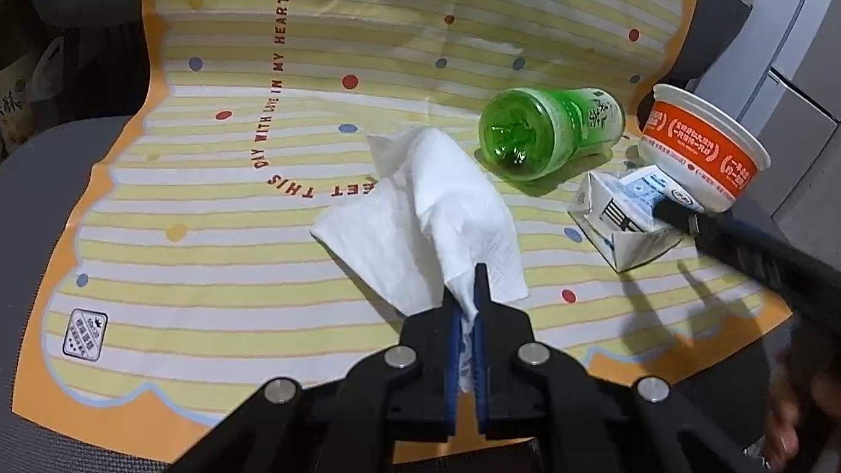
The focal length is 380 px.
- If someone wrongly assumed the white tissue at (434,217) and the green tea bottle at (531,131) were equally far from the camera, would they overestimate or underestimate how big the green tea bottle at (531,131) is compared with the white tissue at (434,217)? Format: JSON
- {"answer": "underestimate"}
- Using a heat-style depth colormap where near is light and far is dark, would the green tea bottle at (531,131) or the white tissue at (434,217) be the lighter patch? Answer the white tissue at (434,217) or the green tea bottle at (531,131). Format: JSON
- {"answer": "the white tissue"}
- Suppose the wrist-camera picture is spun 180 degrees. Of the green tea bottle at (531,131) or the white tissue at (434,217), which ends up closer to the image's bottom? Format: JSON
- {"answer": "the green tea bottle"}
